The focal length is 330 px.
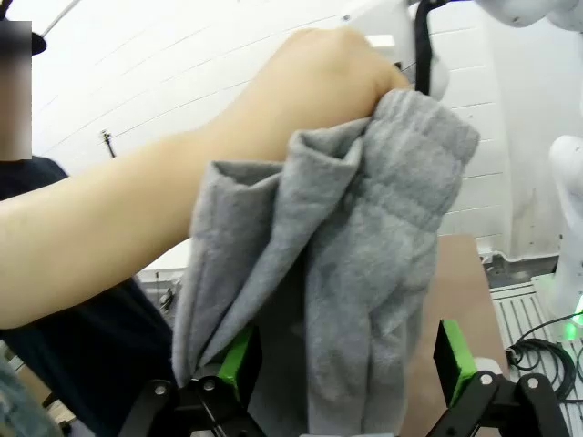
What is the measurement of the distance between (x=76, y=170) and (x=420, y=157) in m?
2.76

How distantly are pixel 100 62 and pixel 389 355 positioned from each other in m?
2.33

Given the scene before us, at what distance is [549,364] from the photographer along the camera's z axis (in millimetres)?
476

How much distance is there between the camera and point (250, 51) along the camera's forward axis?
1558mm

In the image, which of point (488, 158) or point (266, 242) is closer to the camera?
point (266, 242)

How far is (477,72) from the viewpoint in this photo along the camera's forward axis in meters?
1.31

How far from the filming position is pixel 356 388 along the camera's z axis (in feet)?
0.40

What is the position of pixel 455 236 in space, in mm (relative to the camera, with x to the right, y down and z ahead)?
(422, 34, 770)

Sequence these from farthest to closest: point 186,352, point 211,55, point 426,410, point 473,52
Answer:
point 211,55
point 473,52
point 426,410
point 186,352

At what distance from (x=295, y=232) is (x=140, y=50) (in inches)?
80.97

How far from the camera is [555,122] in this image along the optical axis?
47.51 inches

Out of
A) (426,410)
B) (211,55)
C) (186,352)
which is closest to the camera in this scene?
(186,352)

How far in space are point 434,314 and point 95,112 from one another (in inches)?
90.83

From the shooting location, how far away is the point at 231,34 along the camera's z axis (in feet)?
5.00

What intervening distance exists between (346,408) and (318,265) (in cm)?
6.3

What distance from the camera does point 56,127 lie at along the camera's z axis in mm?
2052

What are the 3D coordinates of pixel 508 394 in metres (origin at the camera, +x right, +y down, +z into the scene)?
(0.067, 0.053, 0.076)

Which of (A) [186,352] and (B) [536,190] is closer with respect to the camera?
(A) [186,352]

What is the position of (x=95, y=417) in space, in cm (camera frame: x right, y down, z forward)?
(-33.5, 33.4, 42.5)

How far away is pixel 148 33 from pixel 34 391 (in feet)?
9.13

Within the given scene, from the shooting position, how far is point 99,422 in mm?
429

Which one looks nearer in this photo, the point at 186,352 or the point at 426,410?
the point at 186,352

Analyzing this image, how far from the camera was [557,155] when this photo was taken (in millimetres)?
494
